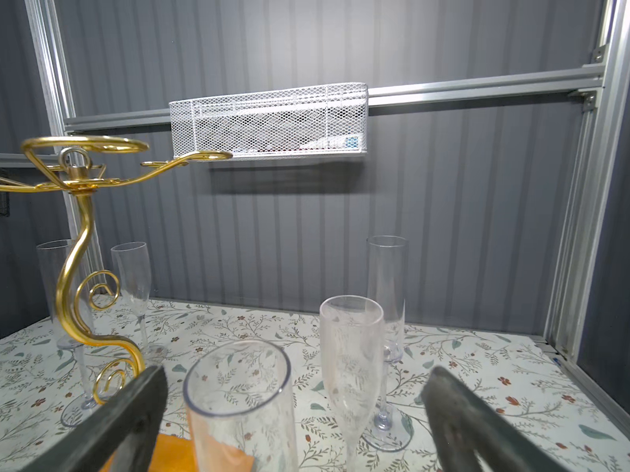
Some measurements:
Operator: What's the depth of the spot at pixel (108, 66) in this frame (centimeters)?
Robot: It's roughly 64.2cm from the lens.
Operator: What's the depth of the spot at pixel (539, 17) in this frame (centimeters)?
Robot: It's roughly 48.0cm from the lens.
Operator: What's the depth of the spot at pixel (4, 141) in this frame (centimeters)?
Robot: It's roughly 57.1cm from the lens.
